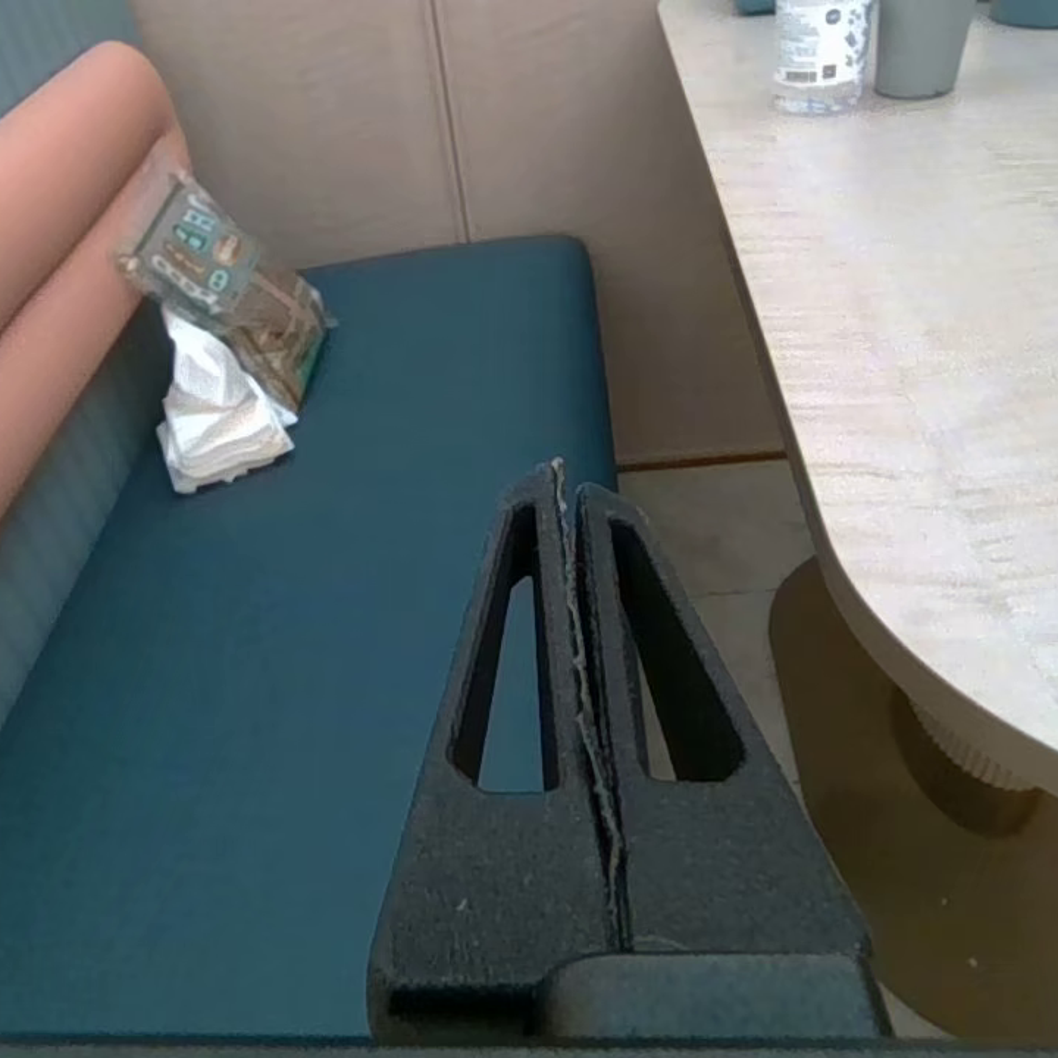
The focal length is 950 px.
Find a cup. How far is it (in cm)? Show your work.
Pixel: (905, 53)
Opposite edges: (877, 48), (962, 50)
Apparent size = sqrt((962 - 877)**2 + (50 - 48)**2) = 85 px
Actual size ~ 6.3 cm
Distance = focal length * actual size / apparent size = 950 * 6.3 / 85 = 70.4 cm
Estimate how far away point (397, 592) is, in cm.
85.6
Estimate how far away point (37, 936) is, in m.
0.641
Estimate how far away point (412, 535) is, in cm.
91.5
